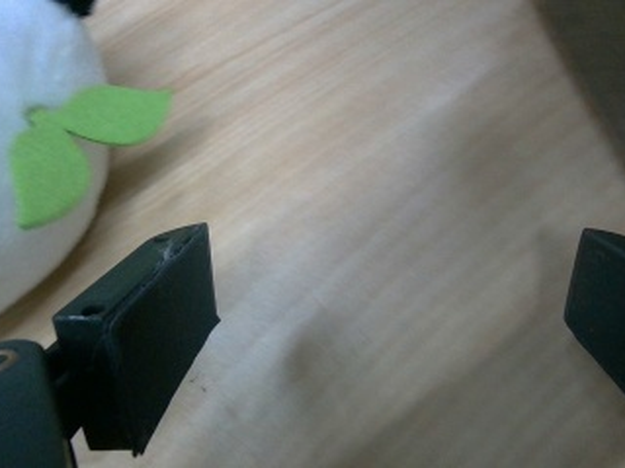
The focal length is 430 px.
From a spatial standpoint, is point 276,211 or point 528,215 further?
point 276,211

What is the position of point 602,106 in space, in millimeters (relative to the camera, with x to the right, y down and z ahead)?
(95, -42, 129)

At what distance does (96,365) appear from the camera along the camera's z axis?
6.6 centimetres

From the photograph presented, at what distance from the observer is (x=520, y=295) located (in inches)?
4.44

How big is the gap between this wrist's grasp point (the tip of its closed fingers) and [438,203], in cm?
3.1

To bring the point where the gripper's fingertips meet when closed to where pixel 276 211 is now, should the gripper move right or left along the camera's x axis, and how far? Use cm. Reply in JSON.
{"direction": "left", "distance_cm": 3.2}

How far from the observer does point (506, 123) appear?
0.14m

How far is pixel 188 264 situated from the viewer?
0.294 feet

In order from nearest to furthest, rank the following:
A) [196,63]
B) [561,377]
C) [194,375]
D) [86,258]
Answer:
[561,377] < [194,375] < [86,258] < [196,63]

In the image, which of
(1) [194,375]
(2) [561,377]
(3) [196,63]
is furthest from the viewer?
(3) [196,63]

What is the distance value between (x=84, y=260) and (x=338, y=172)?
0.299 feet

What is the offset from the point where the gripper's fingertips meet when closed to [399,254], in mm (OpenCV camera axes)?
(6, -1, 14)

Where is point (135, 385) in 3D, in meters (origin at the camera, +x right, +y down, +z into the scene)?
(-0.028, 0.025, 0.071)

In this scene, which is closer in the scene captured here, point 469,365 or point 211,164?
point 469,365

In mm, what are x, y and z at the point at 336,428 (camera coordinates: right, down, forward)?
(7, 51, 111)

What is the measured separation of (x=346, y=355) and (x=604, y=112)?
0.11 metres

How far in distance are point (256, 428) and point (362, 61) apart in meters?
0.13

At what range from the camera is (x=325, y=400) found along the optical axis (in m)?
0.12

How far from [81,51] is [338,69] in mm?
83

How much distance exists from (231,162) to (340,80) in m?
0.05

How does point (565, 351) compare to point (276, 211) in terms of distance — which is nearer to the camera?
point (565, 351)

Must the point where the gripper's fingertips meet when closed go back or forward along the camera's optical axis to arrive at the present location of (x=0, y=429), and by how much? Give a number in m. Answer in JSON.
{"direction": "back", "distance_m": 0.060}

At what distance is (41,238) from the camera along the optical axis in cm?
12.1

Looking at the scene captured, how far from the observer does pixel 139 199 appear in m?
0.16

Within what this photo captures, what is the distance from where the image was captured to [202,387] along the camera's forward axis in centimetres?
12.4

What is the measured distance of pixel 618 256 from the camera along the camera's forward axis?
75mm

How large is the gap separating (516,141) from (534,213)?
1.03 inches
